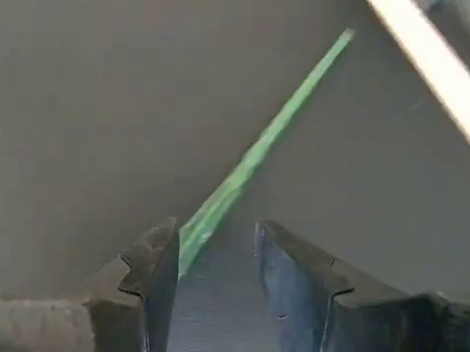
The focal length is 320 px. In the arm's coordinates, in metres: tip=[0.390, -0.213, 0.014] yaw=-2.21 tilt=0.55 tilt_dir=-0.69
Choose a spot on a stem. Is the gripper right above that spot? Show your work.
Stem: at (200, 220)
Where the gripper would land: (215, 235)
Gap right in the picture ≈ -0.006 m
Gap up in the picture ≈ 0.007 m
Picture right, in the arm's axes = (cos(yaw), sin(yaw)) = (cos(-2.21), sin(-2.21)) = (-0.597, -0.803)
Picture up, in the arm's axes = (-sin(yaw), cos(yaw)) = (0.803, -0.597)
Move = gap right · picture right + gap up · picture up = -0.006 · (-0.597, -0.803) + 0.007 · (0.803, -0.597) = (0.009, 0.001) m
Goal = tip + move = (0.390, -0.213) + (0.009, 0.001) = (0.399, -0.212) m
Length of the move = √(0.009² + 0.001²) = 0.009 m
Lined up (within 0.02 m)? 0.009 < 0.02, so yes
